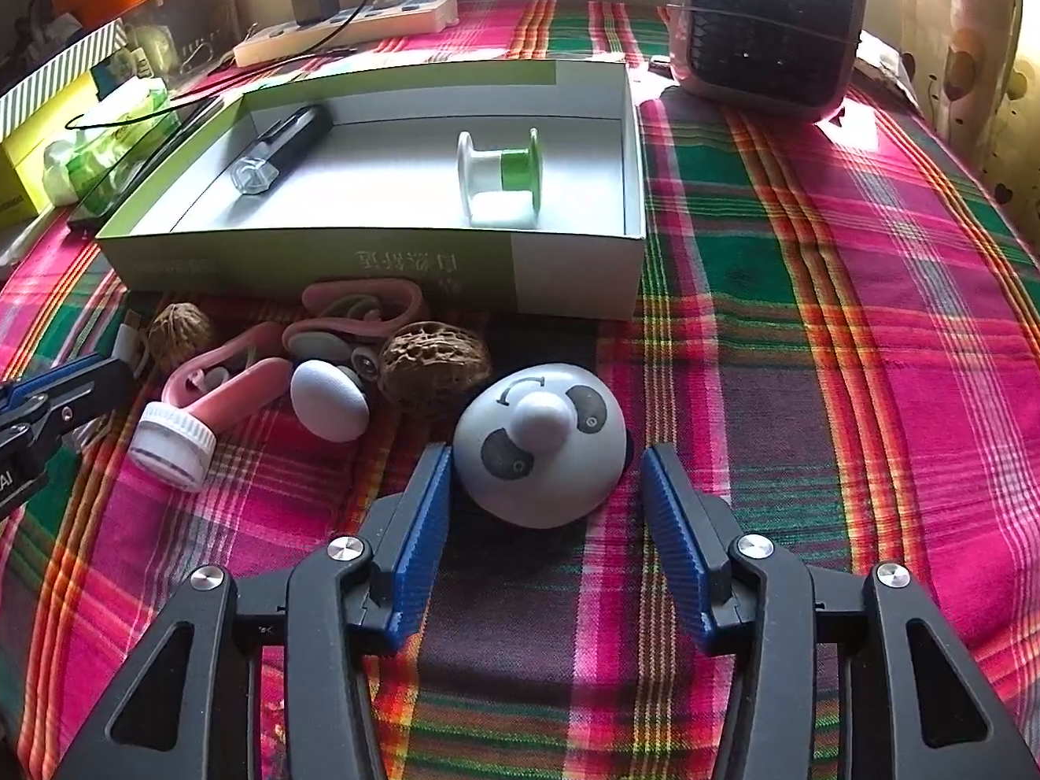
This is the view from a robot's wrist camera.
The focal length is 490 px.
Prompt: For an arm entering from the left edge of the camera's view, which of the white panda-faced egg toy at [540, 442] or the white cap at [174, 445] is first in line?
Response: the white cap

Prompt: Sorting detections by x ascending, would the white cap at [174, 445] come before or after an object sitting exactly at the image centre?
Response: before

